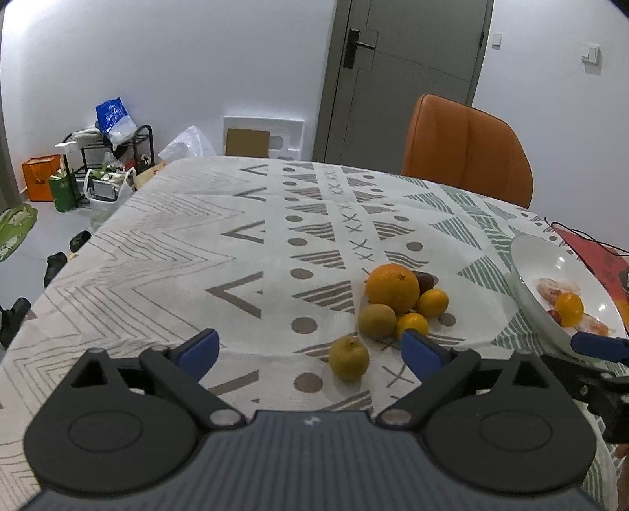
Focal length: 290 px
From the small brownish-yellow fruit @ (348, 357), how far is the round yellow-brown fruit @ (433, 302), in centimeters? Use a full sentence.
The estimated distance from the round yellow-brown fruit @ (433, 302) to the small brownish-yellow fruit @ (348, 357) is 9.6 centimetres.

Please tell me whether the round yellow-brown fruit @ (433, 302) or the small brownish-yellow fruit @ (348, 357) is farther from the camera. Use a full sentence.
Ranking the round yellow-brown fruit @ (433, 302) and the small brownish-yellow fruit @ (348, 357) by depth, the farther comes out as the round yellow-brown fruit.

Any idea how far the large orange @ (392, 284) is from the plate @ (538, 258), in centimeters? Use a full sentence.
Taking depth into account, the large orange @ (392, 284) and the plate @ (538, 258) are 25.7 centimetres apart.

Determine the physical width of the small brownish-yellow fruit @ (348, 357). Give it in centimeters. Use a full sentence.
The span of the small brownish-yellow fruit @ (348, 357) from edge to edge is 2.6 centimetres.

